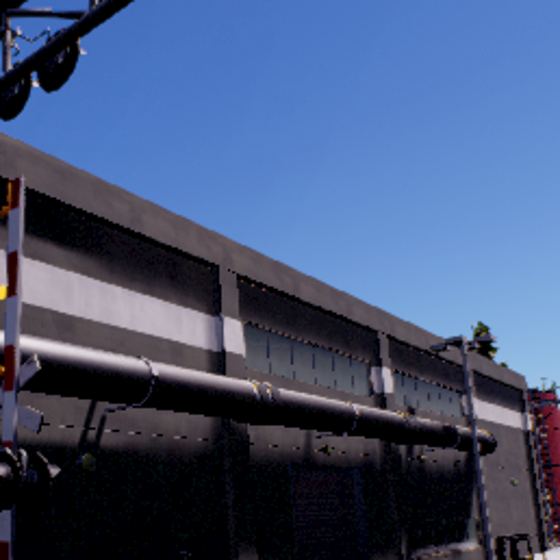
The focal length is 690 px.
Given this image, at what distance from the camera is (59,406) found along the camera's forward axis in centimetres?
1392

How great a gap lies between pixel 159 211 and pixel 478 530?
25.8 m

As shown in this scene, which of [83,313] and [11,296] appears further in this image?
[83,313]

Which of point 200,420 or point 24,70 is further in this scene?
point 200,420

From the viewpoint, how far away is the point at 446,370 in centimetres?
3660

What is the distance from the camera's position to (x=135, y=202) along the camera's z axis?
17.6 meters

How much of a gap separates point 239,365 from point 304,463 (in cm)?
462

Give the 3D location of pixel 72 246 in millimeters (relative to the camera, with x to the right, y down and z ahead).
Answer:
(-4747, -777, 15560)

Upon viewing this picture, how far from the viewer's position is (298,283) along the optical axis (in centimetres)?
2432

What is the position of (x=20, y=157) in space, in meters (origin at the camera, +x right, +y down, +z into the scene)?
(-5.50, -2.60, 14.45)

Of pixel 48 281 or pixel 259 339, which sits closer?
pixel 48 281

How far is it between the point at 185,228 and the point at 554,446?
52.0m

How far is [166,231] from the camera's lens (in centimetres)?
1841

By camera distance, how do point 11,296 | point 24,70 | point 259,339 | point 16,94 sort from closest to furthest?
point 24,70 → point 16,94 → point 11,296 → point 259,339

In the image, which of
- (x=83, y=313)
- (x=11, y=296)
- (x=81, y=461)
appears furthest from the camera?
(x=83, y=313)

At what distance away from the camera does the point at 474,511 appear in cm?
3566

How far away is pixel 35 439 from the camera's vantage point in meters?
13.1

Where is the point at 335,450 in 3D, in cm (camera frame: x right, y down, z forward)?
(180, 596, 2448)

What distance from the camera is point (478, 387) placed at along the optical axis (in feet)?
133

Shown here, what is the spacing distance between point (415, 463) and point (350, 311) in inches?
309

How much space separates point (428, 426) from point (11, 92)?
23.4m

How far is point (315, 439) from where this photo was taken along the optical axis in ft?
76.9

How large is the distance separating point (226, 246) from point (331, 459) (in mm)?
8428
